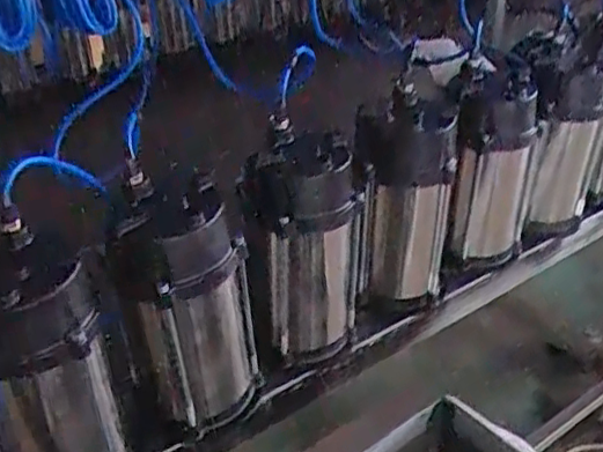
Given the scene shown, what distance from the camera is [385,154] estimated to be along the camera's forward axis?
2.838 feet

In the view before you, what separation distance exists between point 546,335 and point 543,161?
926mm

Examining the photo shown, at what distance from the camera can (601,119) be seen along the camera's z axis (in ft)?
3.074

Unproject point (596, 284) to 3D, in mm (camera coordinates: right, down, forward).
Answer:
(717, 143, 1708)

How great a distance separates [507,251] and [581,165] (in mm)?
165

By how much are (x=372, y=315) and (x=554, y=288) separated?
1049 mm

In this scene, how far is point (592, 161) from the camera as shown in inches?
38.40

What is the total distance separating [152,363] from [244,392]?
0.128 m

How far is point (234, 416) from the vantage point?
0.744 meters

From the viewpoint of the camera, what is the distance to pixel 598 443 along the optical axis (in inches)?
61.53

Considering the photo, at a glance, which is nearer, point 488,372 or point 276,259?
point 276,259

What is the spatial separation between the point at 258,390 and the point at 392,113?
0.359 metres

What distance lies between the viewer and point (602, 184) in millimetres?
1051

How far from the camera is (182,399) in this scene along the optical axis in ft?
2.281

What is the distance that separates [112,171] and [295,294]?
0.243 metres

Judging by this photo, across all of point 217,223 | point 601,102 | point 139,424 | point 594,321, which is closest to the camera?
point 217,223

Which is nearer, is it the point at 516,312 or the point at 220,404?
the point at 220,404

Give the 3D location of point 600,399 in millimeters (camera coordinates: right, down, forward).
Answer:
(640, 372, 1506)

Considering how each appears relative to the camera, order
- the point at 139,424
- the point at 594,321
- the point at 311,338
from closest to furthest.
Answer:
the point at 139,424, the point at 311,338, the point at 594,321

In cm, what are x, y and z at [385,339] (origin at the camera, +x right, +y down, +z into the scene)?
(10.4, 14.0, 87.0)

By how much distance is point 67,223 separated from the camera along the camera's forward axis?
0.692 m

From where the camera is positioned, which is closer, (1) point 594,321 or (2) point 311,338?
(2) point 311,338

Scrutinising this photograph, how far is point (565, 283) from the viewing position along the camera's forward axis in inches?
67.92
